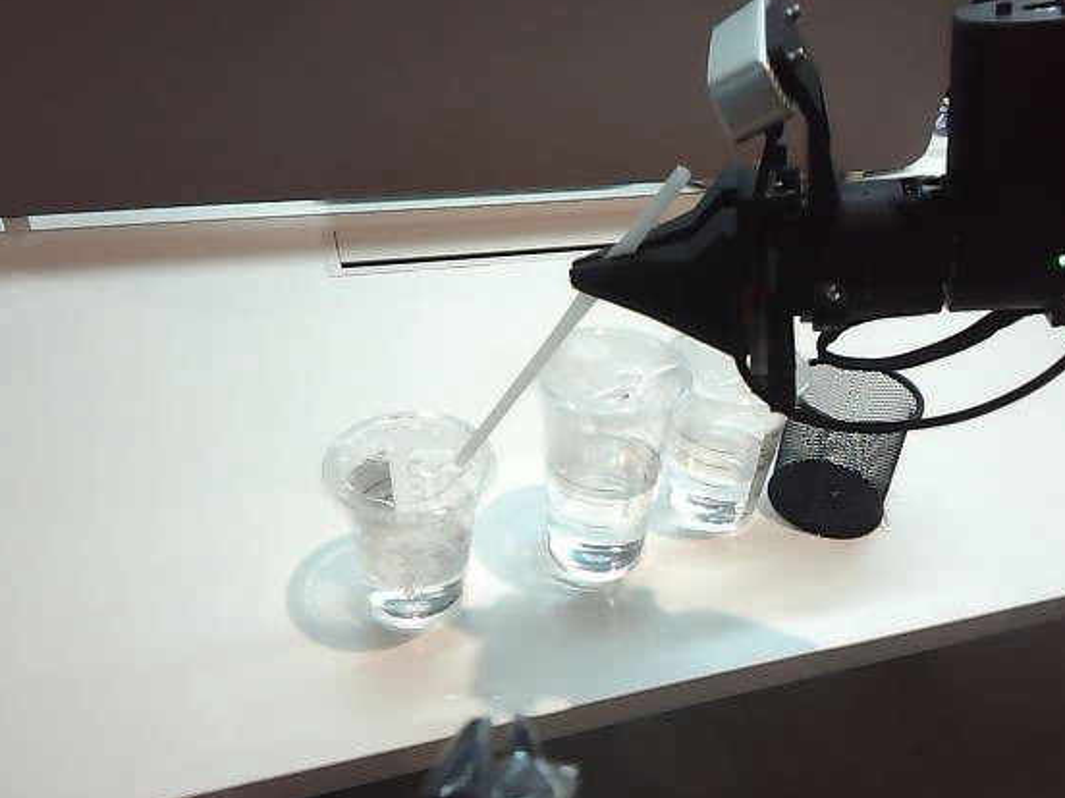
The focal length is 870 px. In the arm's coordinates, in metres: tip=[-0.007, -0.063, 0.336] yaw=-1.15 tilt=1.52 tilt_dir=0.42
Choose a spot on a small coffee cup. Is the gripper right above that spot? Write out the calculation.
Small coffee cup: at (411, 517)
Going straight down, the gripper lands: below the image
Error right in the image ≈ -0.077 m
Error up in the image ≈ 0.304 m
Image right, in the arm's axes = (cos(yaw), sin(yaw)) = (cos(-1.15), sin(-1.15)) = (0.408, -0.913)
Image up, in the arm's axes = (-sin(yaw), cos(yaw)) = (0.913, 0.408)
Move = error right × image right + error up × image up = -0.077 × (0.408, -0.913) + 0.304 × (0.913, 0.408) = (0.246, 0.194) m
Target = tip + move = (-0.007, -0.063) + (0.246, 0.194) = (0.239, 0.131) m
Distance to move = √(0.246² + 0.194²) = 0.313 m
Lined up (within 0.02 m)? 0.313 ≥ 0.02, so no
